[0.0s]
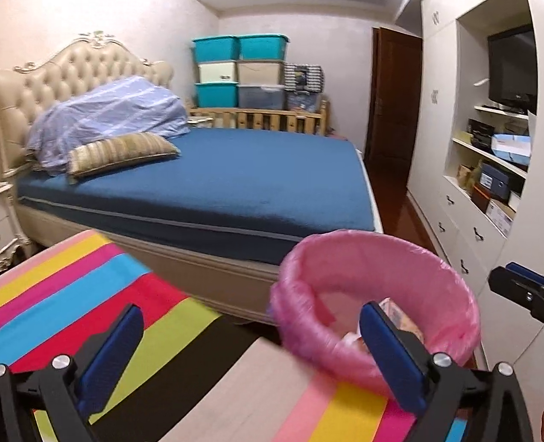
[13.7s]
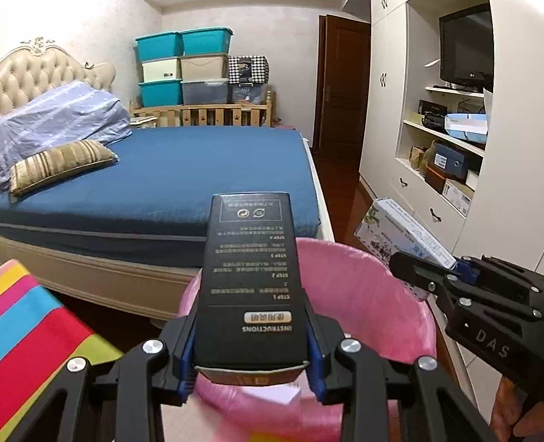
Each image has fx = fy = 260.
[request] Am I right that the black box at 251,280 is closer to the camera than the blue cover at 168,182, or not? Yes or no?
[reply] yes
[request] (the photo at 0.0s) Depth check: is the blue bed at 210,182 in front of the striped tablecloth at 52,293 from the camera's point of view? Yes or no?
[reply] no
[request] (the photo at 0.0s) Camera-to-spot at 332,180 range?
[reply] The depth is 106.9 cm.
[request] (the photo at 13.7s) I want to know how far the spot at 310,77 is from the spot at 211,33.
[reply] The distance is about 157.5 cm.
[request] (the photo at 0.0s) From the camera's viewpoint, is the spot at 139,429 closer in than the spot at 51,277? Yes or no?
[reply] yes
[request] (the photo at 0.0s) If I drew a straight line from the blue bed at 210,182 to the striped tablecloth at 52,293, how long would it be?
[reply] 75.9 cm or so.
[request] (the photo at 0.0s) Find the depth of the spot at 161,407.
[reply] It's roughly 14.7 cm from the lens.
